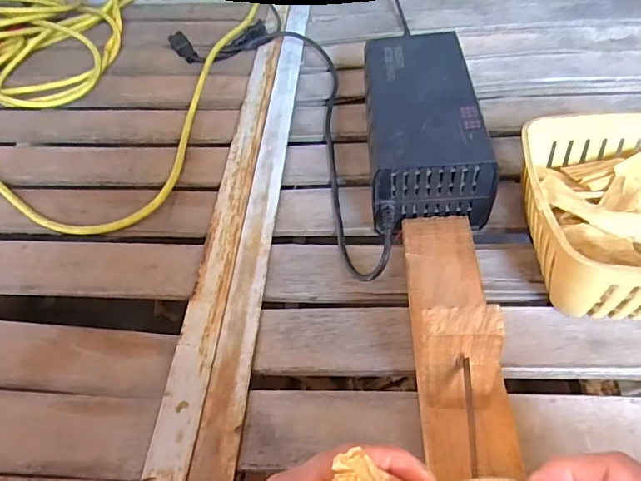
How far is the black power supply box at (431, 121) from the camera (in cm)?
48.0
